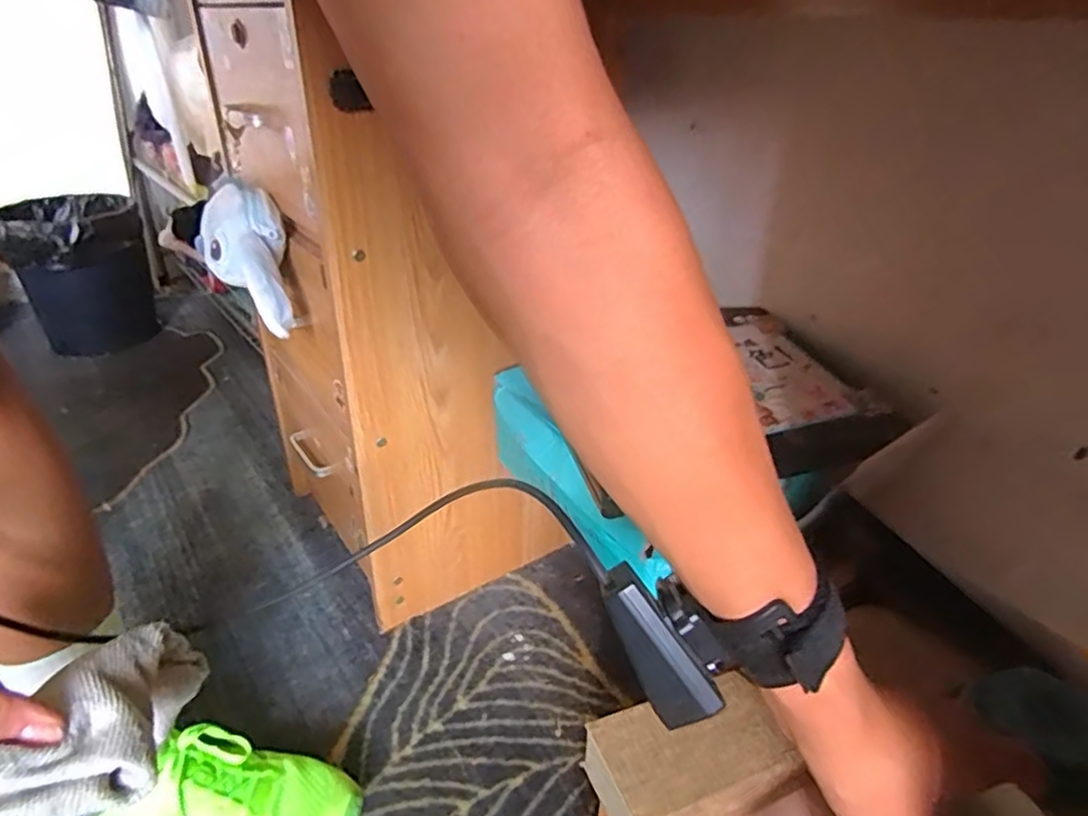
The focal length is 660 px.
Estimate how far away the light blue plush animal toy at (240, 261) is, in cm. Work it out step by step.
Edge pixels: (199, 226), (296, 322)
True span ≈ 12.8 cm
Span in the image = √((296 - 199)² + (322 - 226)²) = 136 px
Distance = focal length × true span / span in the image = 660 × 12.8 / 136 = 62.1 cm
